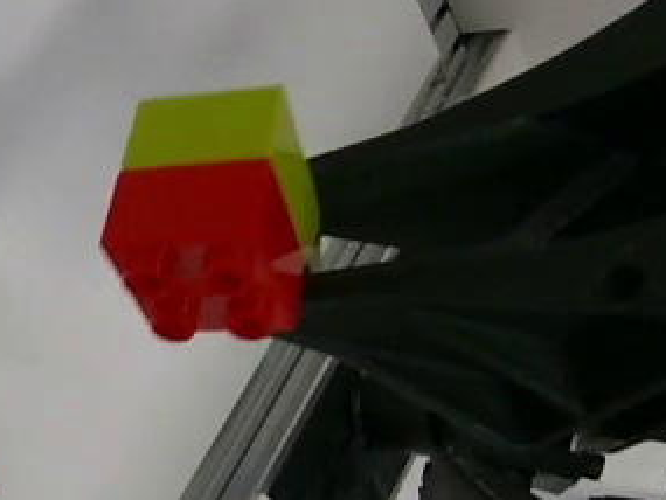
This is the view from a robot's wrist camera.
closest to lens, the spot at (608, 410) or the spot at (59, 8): The spot at (608, 410).
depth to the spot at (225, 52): 19.0 in.
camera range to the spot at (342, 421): 22.0 in.
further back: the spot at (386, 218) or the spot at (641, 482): The spot at (641, 482).
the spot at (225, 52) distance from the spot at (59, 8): 4.2 in.
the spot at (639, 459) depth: 18.5 in.
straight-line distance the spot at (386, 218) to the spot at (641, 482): 11.9 in.
